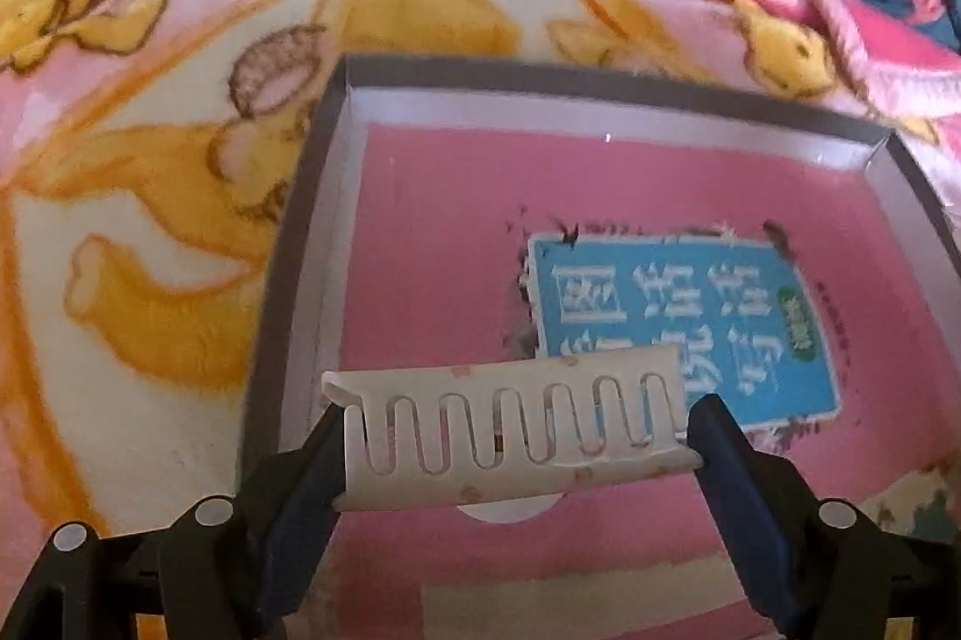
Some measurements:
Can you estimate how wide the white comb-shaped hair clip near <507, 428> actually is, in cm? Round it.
3 cm
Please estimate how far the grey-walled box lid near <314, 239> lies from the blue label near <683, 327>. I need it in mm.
135 mm
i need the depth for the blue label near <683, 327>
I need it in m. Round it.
0.19 m
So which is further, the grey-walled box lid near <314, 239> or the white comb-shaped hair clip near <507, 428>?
The grey-walled box lid
